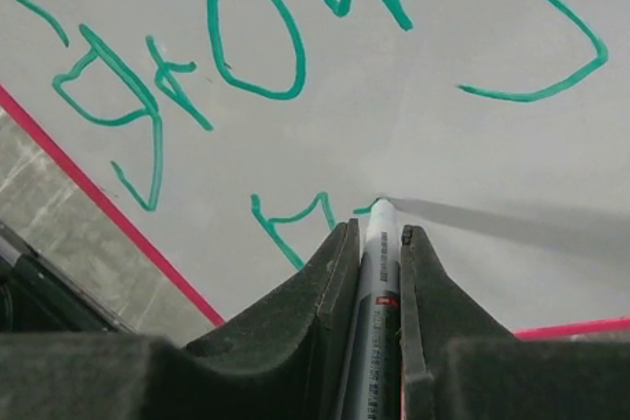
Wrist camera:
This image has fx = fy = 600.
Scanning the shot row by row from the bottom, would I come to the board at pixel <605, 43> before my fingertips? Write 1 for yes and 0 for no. 0
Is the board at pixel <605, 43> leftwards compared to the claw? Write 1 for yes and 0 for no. 0
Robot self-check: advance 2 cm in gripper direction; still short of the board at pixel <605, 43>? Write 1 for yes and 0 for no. 1
